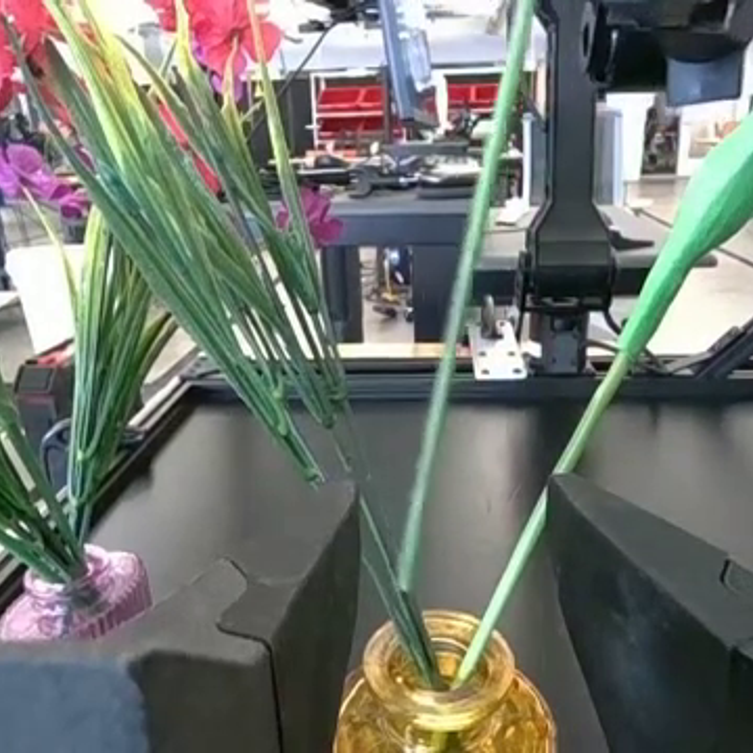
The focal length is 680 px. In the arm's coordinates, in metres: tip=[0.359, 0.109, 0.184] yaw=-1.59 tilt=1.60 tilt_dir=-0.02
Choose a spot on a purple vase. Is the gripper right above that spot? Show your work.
Purple vase: pixel (80, 599)
Going straight down, the gripper lands: below the picture
Gap right in the picture: about -0.147 m
Gap up in the picture: about 0.136 m
Picture right, in the arm's axes = (cos(yaw), sin(yaw)) = (cos(-1.59), sin(-1.59)) = (-0.019, -1.000)
Picture up, in the arm's axes = (-sin(yaw), cos(yaw)) = (1.000, -0.019)
Move = gap right * picture right + gap up * picture up = -0.147 * (-0.019, -1.000) + 0.136 * (1.000, -0.019) = (0.139, 0.144) m
New position = tip + move = (0.359, 0.109) + (0.139, 0.144) = (0.498, 0.253) m
Length of the move = sqrt(0.139^2 + 0.144^2) = 0.200 m
Lined up (within 0.02 m)? 0.200 >= 0.02, so no
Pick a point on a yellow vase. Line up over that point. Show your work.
Yellow vase: pixel (446, 710)
Going straight down, the gripper lands: below the picture
Gap right in the picture: about -0.002 m
Gap up in the picture: about 0.053 m
Picture right, in the arm's axes = (cos(yaw), sin(yaw)) = (cos(-1.59), sin(-1.59)) = (-0.019, -1.000)
Picture up, in the arm's axes = (-sin(yaw), cos(yaw)) = (1.000, -0.019)
Move = gap right * picture right + gap up * picture up = -0.002 * (-0.019, -1.000) + 0.053 * (1.000, -0.019) = (0.053, 0.001) m
New position = tip + move = (0.359, 0.109) + (0.053, 0.001) = (0.412, 0.110) m
Length of the move = sqrt(0.053^2 + 0.001^2) = 0.053 m
Lined up already (within 0.02 m)? 0.053 >= 0.02, so no
